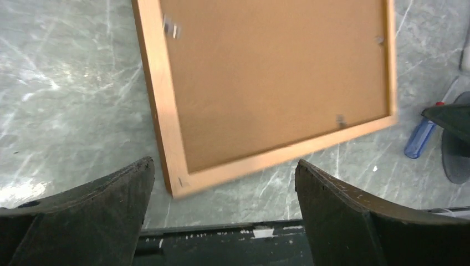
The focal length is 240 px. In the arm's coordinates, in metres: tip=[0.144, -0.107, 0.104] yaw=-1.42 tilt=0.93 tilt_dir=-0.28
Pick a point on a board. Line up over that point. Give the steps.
Board: pixel (271, 72)
Where the gripper would land: (184, 147)
Offset right in the picture ≈ 0.093 m
Offset up in the picture ≈ 0.076 m
Picture right, in the arm's axes = (cos(yaw), sin(yaw)) = (cos(-1.42), sin(-1.42)) = (0.150, -0.989)
Picture up, in the arm's axes = (-sin(yaw), cos(yaw)) = (0.989, 0.150)
Move = offset right · picture right + offset up · picture up = 0.093 · (0.150, -0.989) + 0.076 · (0.989, 0.150) = (0.089, -0.081) m
Goal = tip + move = (0.144, -0.107) + (0.089, -0.081) = (0.233, -0.188) m
Distance to move = √(0.089² + (-0.081)²) = 0.120 m
Lined up before the move (within 0.02 m)? 0.120 ≥ 0.02, so no
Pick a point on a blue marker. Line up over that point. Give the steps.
Blue marker: pixel (418, 139)
Where the gripper would land: (184, 147)
Offset right in the picture ≈ 0.400 m
Offset up in the picture ≈ -0.006 m (measured parallel to the ground, though from here the point appears above the landing spot)
Picture right, in the arm's axes = (cos(yaw), sin(yaw)) = (cos(-1.42), sin(-1.42)) = (0.150, -0.989)
Picture up, in the arm's axes = (-sin(yaw), cos(yaw)) = (0.989, 0.150)
Move = offset right · picture right + offset up · picture up = 0.400 · (0.150, -0.989) + (-0.006) · (0.989, 0.150) = (0.054, -0.397) m
Goal = tip + move = (0.144, -0.107) + (0.054, -0.397) = (0.198, -0.504) m
Distance to move = √(0.054² + (-0.397)²) = 0.401 m
Lined up before the move (within 0.02 m)? 0.401 ≥ 0.02, so no
